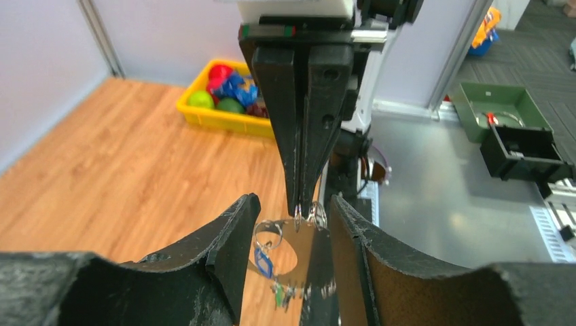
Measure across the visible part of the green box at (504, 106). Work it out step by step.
True span ≈ 20.8 cm
Endpoints: (458, 114), (533, 102)
Apparent span = √((533 − 458)² + (114 − 102)²) = 76 px
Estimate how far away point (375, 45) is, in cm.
15.5
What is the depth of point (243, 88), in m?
0.78
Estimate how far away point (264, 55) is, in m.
0.15
